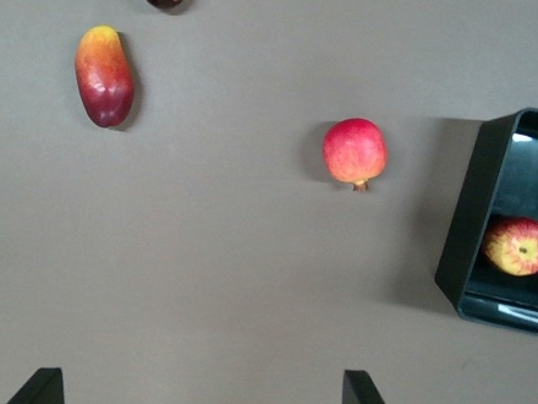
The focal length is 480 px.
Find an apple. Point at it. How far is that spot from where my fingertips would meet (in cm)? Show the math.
Where the fingertips would meet: pixel (202, 395), depth: about 16.4 cm
Apple: pixel (517, 244), depth: about 55.3 cm
Ahead = object depth - fingertip depth = 55.3 - 16.4 = 38.9 cm
Right of the fingertips: about 34.6 cm
Down from the fingertips: about -2.9 cm
Straight-line distance = sqrt(ahead^2 + right^2 + down^2) = sqrt(38.9^2 + 34.6^2 + (-2.9)^2) = 52.1 cm
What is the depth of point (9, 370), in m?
0.70
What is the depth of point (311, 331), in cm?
65.6
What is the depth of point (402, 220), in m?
0.62
